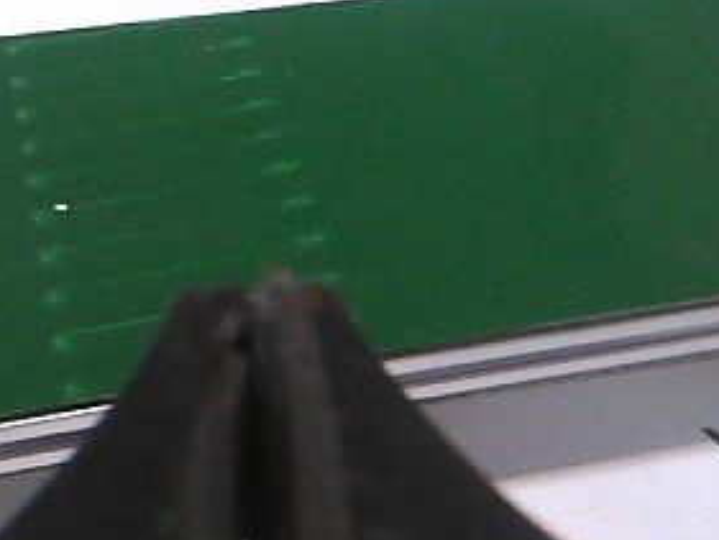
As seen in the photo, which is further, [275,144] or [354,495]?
[275,144]

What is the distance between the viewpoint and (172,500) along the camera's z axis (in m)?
0.081

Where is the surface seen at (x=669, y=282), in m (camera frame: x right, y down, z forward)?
(0.085, 0.003, 0.362)

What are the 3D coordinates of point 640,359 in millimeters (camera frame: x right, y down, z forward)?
(78, 24, 369)

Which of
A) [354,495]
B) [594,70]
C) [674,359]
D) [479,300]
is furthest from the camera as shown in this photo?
[594,70]

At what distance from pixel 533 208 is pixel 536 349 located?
0.156ft

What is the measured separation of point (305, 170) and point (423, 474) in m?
0.297

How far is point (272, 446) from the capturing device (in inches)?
4.16

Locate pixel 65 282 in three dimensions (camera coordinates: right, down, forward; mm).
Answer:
(-80, 4, 340)

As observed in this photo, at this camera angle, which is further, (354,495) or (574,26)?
(574,26)

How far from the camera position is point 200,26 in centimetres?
41.8

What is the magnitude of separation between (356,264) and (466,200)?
0.043m

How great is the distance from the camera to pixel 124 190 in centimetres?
36.5

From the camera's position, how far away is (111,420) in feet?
0.303

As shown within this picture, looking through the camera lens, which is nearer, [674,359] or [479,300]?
[479,300]

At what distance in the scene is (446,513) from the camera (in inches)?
3.18

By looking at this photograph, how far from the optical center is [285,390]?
9.9 cm

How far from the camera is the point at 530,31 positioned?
1.427ft

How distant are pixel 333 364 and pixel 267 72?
31.5cm

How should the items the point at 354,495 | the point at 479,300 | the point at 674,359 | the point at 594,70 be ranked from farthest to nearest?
the point at 594,70 > the point at 674,359 > the point at 479,300 > the point at 354,495

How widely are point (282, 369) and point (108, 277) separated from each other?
25.0cm

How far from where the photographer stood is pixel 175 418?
0.303 ft
